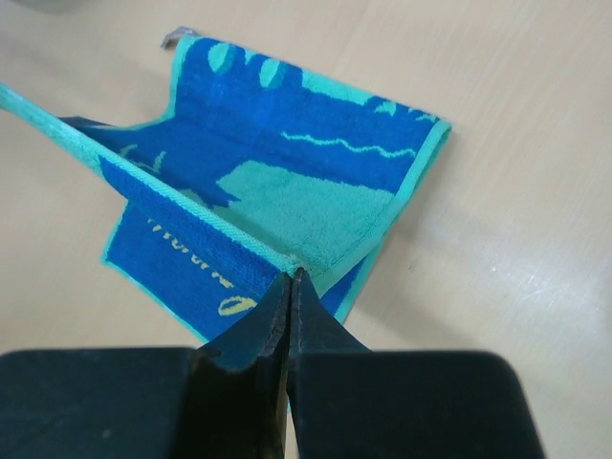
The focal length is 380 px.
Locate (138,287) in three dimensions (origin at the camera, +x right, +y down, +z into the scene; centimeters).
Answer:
(-16.5, 5.3, 36.5)

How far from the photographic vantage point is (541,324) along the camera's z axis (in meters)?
0.25

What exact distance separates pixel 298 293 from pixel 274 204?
15.9 cm

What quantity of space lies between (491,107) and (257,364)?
279 mm

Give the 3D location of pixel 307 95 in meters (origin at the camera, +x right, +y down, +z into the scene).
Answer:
(0.000, -0.113, 0.311)

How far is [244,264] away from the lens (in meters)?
0.16

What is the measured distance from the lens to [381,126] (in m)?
0.28

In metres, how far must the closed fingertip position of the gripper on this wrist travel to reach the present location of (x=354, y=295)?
0.15

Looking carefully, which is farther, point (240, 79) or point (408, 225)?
point (240, 79)

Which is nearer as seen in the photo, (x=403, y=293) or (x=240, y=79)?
(x=403, y=293)

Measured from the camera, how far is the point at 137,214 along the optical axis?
0.37 m

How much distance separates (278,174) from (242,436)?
10.07 inches

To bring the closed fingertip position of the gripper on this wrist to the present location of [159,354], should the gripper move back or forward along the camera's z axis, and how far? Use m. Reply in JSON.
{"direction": "back", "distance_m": 0.115}

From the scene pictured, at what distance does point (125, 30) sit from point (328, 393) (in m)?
0.47

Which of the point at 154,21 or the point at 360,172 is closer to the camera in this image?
the point at 360,172

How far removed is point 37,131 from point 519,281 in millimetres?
505

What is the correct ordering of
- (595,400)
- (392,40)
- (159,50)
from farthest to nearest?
(159,50), (392,40), (595,400)

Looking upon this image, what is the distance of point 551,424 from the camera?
9.78 inches

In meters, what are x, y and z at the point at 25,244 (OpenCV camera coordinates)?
(-0.317, 0.013, 0.419)

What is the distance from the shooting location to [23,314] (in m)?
0.41

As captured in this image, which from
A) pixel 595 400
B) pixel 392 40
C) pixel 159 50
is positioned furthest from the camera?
pixel 159 50

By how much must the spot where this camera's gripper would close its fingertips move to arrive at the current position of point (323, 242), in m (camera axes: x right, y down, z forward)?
(0.015, -0.013, 0.093)

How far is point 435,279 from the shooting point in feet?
0.91

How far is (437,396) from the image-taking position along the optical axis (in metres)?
0.03

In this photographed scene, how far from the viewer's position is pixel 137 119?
37.9 centimetres

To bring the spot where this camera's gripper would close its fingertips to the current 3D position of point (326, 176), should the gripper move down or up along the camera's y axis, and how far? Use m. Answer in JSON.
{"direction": "up", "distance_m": 0.062}

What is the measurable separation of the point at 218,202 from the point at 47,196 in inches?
10.37
